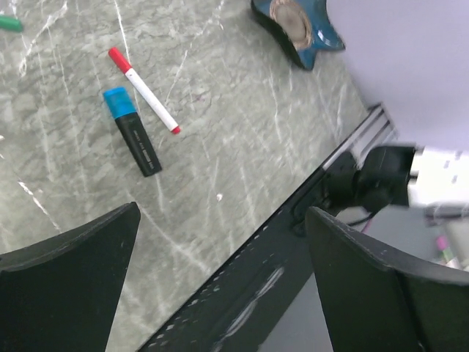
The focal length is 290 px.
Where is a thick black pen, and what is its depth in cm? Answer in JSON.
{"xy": [127, 120], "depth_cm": 32.2}
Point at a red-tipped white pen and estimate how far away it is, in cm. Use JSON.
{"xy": [118, 58], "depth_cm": 33.5}
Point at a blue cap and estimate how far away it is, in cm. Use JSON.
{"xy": [118, 99], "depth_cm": 32.0}
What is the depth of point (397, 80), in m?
0.60
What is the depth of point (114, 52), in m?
0.33
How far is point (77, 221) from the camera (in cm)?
29.3
